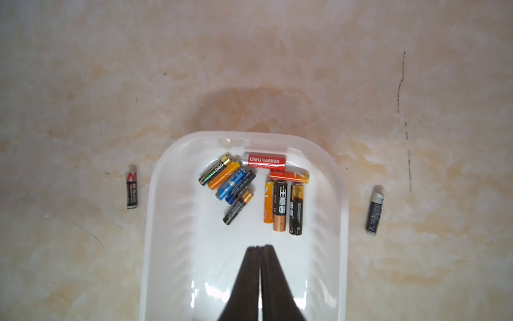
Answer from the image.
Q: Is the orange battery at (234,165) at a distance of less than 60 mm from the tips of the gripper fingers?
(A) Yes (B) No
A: (B)
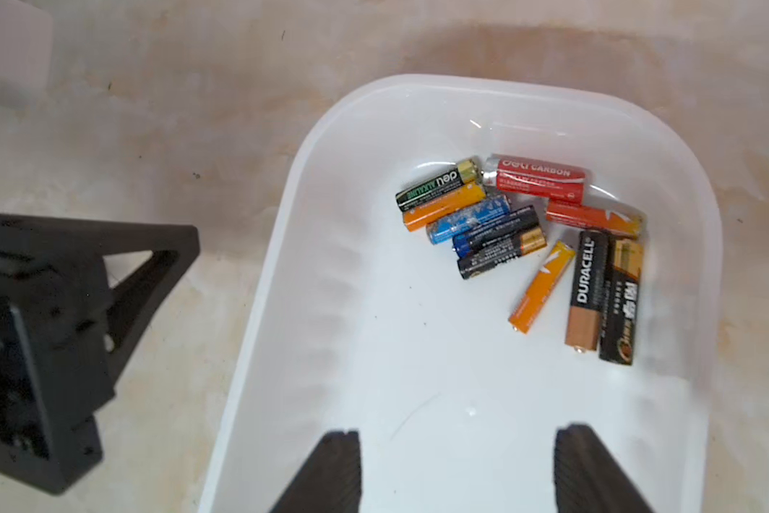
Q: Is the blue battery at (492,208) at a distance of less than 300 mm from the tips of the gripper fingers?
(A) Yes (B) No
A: (A)
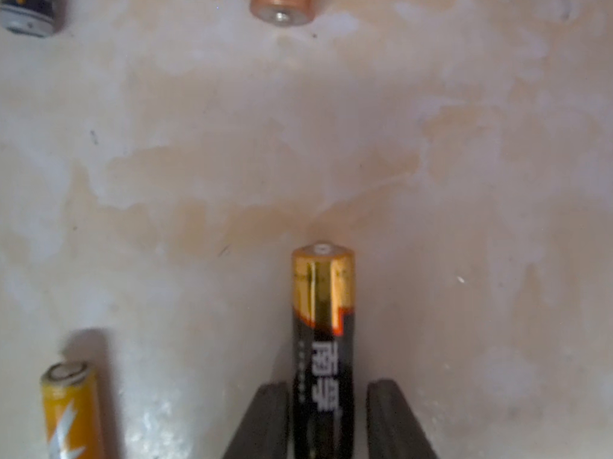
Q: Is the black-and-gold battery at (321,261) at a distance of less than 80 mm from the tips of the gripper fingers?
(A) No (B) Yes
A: (B)
